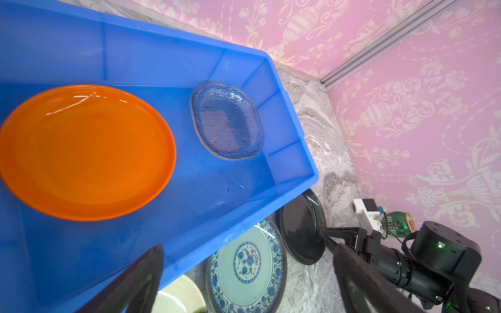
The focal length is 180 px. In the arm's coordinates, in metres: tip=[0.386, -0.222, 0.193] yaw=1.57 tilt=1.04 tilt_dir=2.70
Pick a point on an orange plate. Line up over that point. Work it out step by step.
Orange plate: at (87, 145)
Where the gripper would land: (191, 249)
Offset right in the picture: about -0.102 m
Offset up in the picture: about 0.098 m
Picture right, in the arm's axes = (cos(yaw), sin(yaw)) = (cos(1.57), sin(1.57)) = (0.001, 1.000)
Picture up, in the arm's axes = (-sin(yaw), cos(yaw)) = (-1.000, 0.001)
Move = offset right * picture right + offset up * picture up = -0.102 * (0.001, 1.000) + 0.098 * (-1.000, 0.001) = (-0.098, -0.102) m
Target = tip + move = (0.386, -0.222) + (-0.098, -0.102) = (0.288, -0.324) m
Distance to move = sqrt((-0.098)^2 + (-0.102)^2) = 0.141 m
Lined up already (within 0.02 m)? 0.141 >= 0.02, so no
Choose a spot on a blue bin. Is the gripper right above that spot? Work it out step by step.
Blue bin: at (65, 43)
Where the gripper would land: (191, 249)
Offset right in the picture: about -0.138 m
Offset up in the picture: about 0.172 m
Picture right, in the arm's axes = (cos(yaw), sin(yaw)) = (cos(1.57), sin(1.57)) = (0.001, 1.000)
Picture up, in the arm's axes = (-sin(yaw), cos(yaw)) = (-1.000, 0.001)
Move = offset right * picture right + offset up * picture up = -0.138 * (0.001, 1.000) + 0.172 * (-1.000, 0.001) = (-0.172, -0.138) m
Target = tip + move = (0.386, -0.222) + (-0.172, -0.138) = (0.214, -0.360) m
Distance to move = sqrt((-0.172)^2 + (-0.138)^2) = 0.221 m
Lined up (within 0.02 m)? 0.221 >= 0.02, so no
